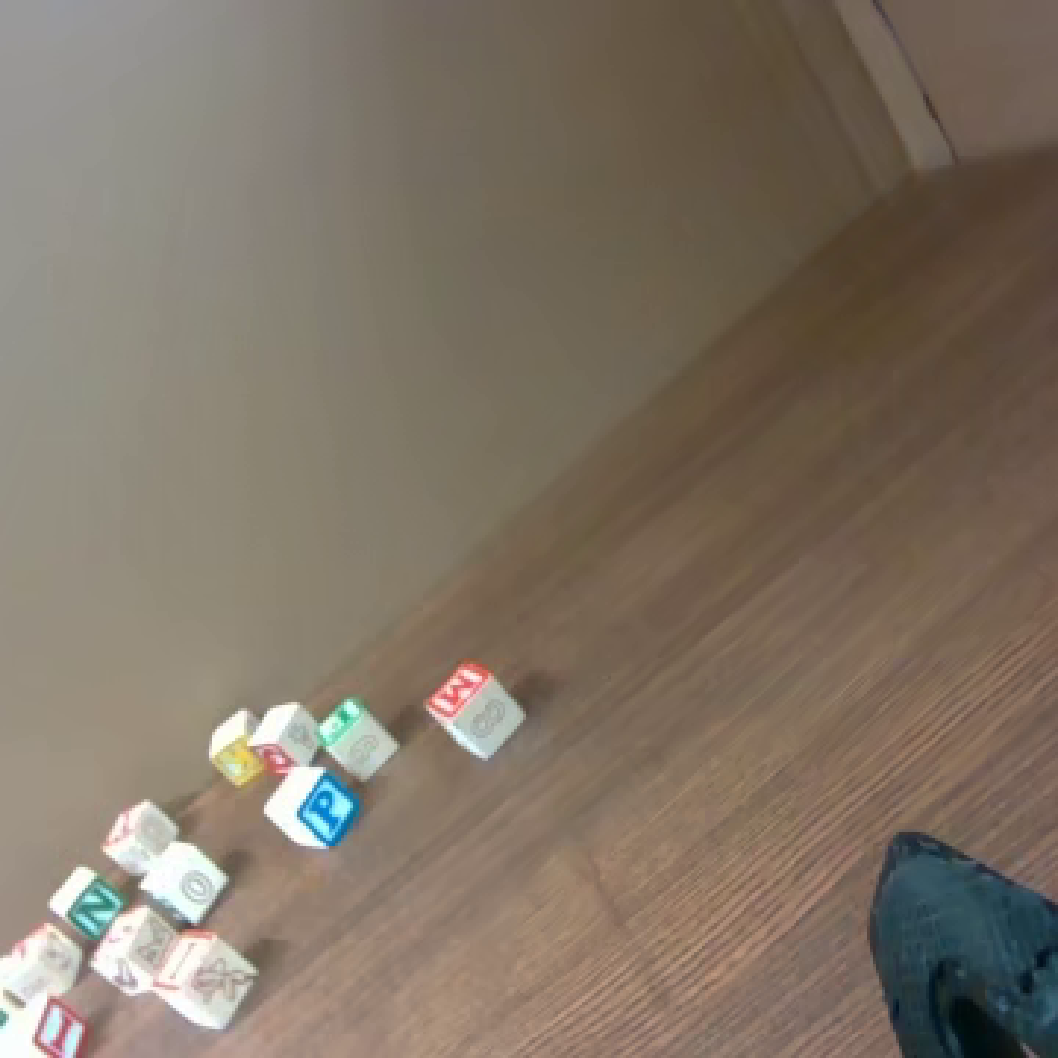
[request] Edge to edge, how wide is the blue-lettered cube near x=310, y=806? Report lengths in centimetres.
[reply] 4.2
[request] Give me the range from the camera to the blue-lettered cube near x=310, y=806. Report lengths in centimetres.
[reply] 48.8
